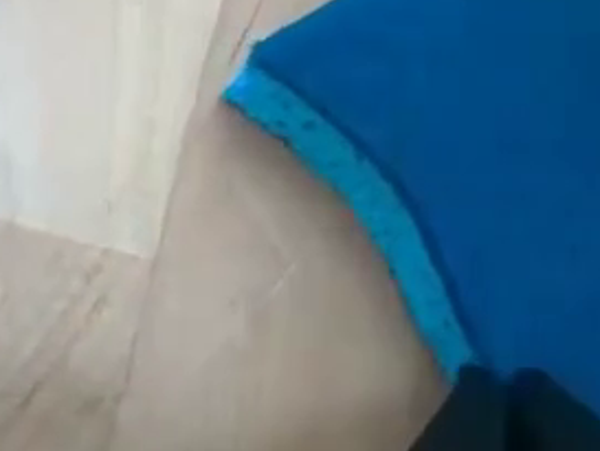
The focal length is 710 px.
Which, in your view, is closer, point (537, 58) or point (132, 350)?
point (132, 350)

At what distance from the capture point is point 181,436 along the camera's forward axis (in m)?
0.096

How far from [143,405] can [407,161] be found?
0.052 meters

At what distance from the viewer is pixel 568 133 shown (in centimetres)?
12.1

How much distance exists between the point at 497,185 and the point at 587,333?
0.030 meters

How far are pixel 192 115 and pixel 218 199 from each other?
1.3cm

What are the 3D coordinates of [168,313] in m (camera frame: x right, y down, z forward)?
(-0.017, 0.012, 0.099)

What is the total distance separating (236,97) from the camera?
0.109 m

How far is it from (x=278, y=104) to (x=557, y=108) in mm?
50

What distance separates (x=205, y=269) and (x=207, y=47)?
34mm

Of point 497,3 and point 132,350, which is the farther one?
point 497,3

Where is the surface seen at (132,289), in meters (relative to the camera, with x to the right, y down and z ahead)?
(-0.021, 0.009, 0.098)

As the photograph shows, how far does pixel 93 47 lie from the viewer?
10.5 cm

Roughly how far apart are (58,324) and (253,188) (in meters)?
0.033

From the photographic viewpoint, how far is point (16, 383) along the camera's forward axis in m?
0.090

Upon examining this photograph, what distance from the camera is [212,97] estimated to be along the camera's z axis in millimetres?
110

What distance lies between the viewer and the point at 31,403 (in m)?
0.090

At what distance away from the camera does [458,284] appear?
0.110m

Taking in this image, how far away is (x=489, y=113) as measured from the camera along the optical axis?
117 mm

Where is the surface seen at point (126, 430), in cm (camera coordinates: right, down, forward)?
(-2.2, 2.6, 9.4)
